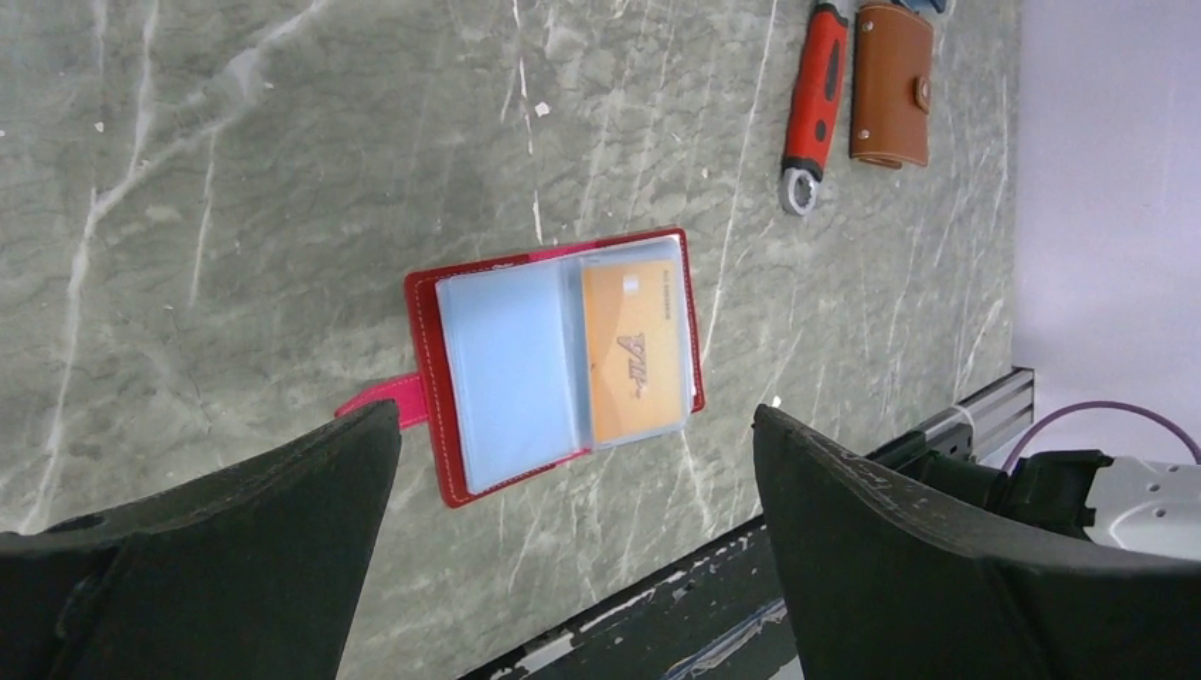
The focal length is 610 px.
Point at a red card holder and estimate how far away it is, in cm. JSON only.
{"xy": [418, 390], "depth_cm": 25.5}
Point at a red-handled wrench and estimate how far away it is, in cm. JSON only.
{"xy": [823, 55], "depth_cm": 38.6}
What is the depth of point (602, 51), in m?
0.30
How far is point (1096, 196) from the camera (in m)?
0.63
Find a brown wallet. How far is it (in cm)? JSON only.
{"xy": [894, 34], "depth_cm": 42.5}
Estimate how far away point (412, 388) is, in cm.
25.4
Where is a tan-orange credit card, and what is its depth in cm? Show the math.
Pixel: (632, 308)
Endpoints: (630, 263), (642, 433)
Apparent size = sqrt((642 - 630)^2 + (433 - 263)^2) = 170 px
True size: about 8.6 cm
Distance = focal length * true size / apparent size = 610 * 8.6 / 170 = 30.9 cm
